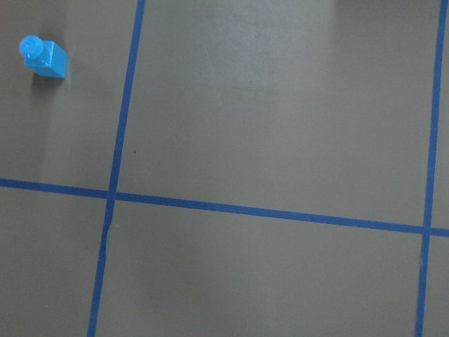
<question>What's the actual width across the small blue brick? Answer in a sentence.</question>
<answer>The span of the small blue brick from edge to edge is 2.3 inches.</answer>
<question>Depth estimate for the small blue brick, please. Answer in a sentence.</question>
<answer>The distance from the camera to the small blue brick comes out to 14.6 inches.</answer>
